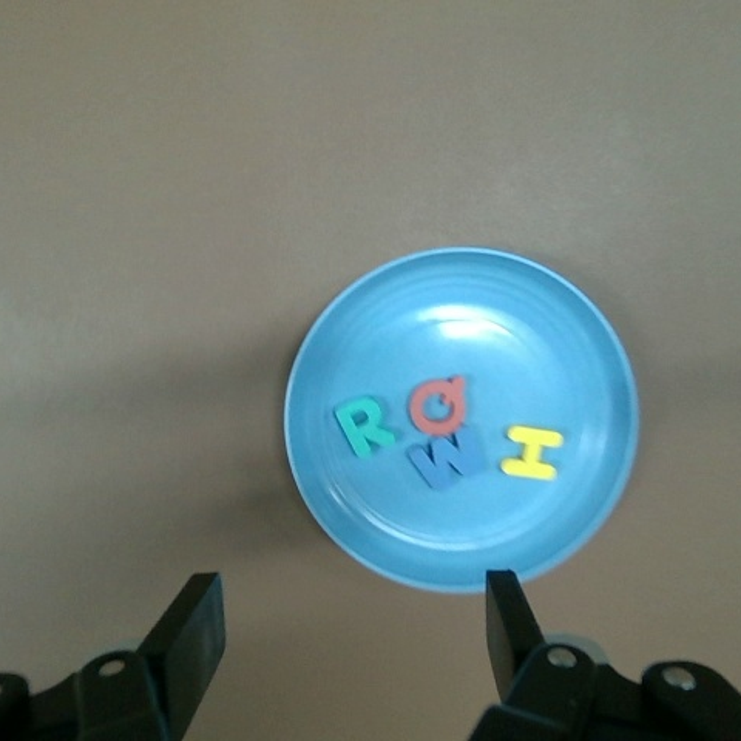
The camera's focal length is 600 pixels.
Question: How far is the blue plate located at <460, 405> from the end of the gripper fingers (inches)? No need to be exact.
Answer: 8 inches

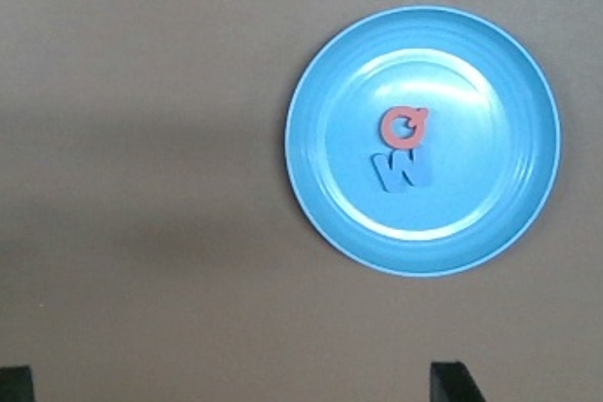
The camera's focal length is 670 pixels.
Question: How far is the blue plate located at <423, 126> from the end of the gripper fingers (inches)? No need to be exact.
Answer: 14 inches

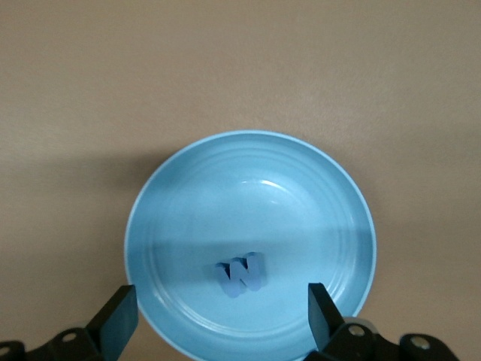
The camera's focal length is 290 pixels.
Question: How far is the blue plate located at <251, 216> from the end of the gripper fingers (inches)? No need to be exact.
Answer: 3 inches

